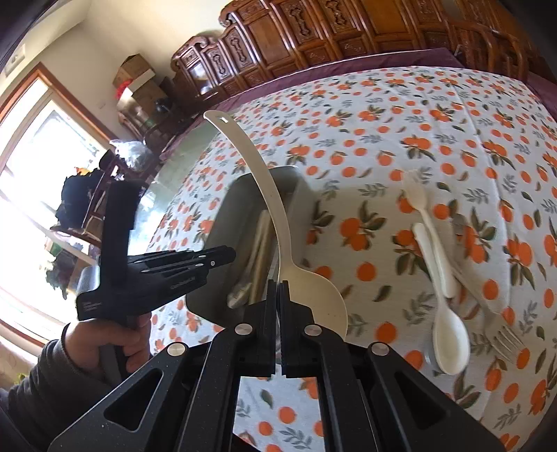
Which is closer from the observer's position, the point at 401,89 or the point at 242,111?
the point at 401,89

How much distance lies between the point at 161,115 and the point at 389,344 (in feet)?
6.930

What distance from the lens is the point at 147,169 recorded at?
1.579 meters

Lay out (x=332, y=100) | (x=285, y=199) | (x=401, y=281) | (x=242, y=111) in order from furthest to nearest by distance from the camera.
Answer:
(x=242, y=111), (x=332, y=100), (x=285, y=199), (x=401, y=281)

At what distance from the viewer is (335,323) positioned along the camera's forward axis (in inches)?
5.60

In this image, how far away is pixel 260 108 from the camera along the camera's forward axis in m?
0.592

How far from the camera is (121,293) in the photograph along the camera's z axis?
12.7 centimetres

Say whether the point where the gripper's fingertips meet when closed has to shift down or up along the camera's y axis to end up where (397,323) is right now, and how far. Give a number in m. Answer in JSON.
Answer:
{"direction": "down", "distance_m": 0.047}

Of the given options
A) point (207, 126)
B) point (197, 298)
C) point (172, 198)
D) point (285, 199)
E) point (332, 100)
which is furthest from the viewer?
point (207, 126)

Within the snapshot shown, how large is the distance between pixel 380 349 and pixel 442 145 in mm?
308

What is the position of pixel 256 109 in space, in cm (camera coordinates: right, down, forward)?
(-6.6, -40.4, 60.5)

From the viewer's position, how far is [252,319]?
89mm

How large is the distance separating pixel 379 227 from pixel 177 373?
23.3 centimetres

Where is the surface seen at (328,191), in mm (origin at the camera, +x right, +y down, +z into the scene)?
(71, -60, 289)

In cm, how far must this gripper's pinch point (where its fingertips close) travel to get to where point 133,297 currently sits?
11.0

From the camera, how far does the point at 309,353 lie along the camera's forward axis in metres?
0.072

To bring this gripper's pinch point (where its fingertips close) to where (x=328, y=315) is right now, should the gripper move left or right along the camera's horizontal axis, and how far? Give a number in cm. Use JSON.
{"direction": "right", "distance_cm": 3.5}

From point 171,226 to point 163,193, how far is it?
0.768ft

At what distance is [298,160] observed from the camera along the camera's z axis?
0.357 m

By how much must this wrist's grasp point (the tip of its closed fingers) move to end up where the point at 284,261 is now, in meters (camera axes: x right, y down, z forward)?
(0.003, -0.019, 0.009)

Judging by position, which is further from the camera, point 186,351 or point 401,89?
point 401,89

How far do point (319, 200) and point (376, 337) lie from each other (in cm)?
19.0

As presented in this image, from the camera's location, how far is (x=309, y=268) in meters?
0.246

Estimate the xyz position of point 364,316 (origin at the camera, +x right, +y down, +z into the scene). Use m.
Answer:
(0.086, 0.080, 0.188)

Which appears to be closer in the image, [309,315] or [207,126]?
[309,315]

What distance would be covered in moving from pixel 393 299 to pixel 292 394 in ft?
0.465

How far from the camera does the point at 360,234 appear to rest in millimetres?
234
